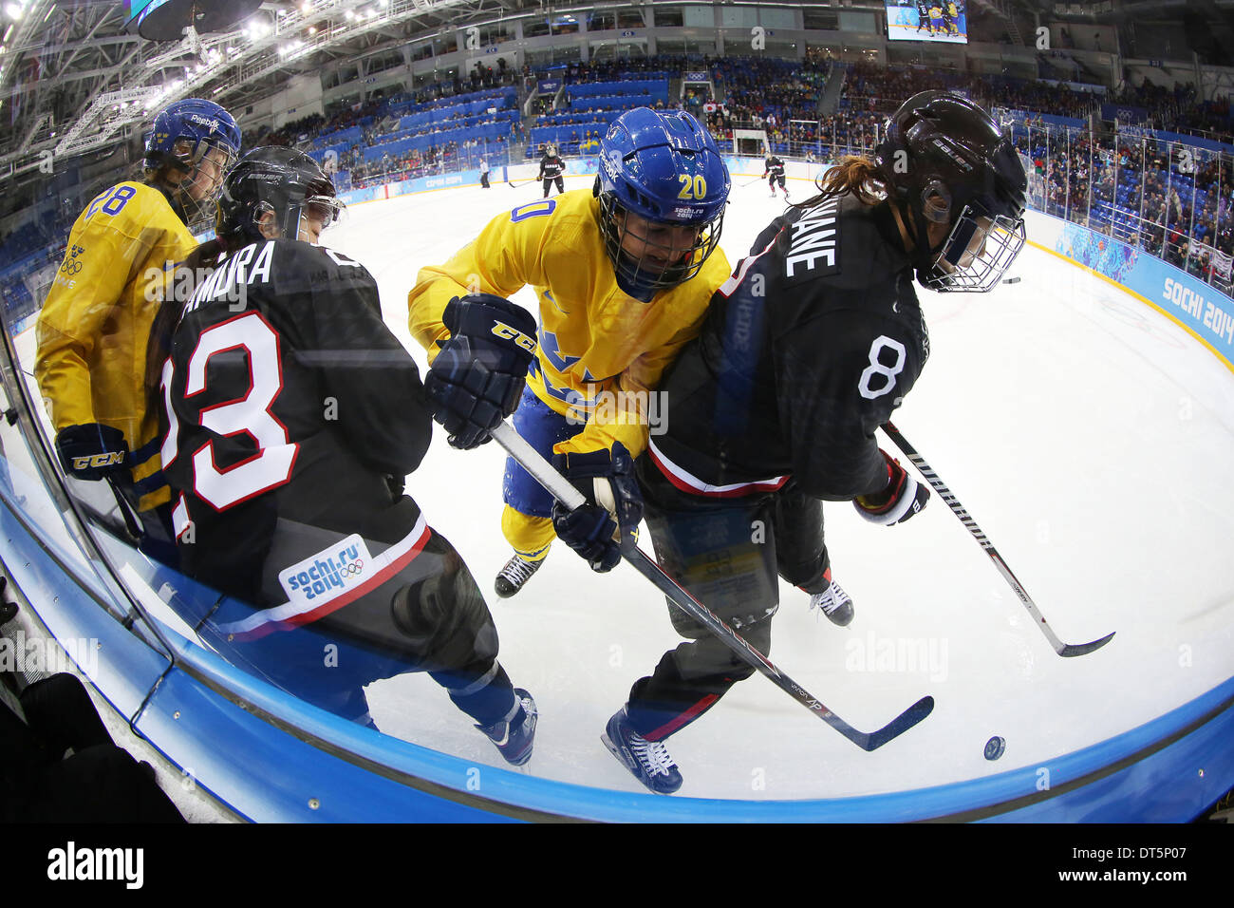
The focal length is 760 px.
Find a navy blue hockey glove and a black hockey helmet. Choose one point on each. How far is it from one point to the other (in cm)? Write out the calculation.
Navy blue hockey glove: at (480, 366), depth ≈ 118.2 cm
Black hockey helmet: at (957, 188), depth ≈ 122.6 cm
Gap in the image plane ≈ 81.6 cm
Depth gap = 122.6 - 118.2 = 4.4 cm
Total distance = √(gap in the image plane² + depth gap²) = √(81.6² + 4.4²) = 81.7 cm
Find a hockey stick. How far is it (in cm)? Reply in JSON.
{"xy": [703, 612], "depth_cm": 159.7}
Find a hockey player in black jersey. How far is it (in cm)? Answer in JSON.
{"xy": [811, 393], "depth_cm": 128.0}
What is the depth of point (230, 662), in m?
1.339
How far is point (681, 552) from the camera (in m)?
1.680
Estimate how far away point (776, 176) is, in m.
1.607
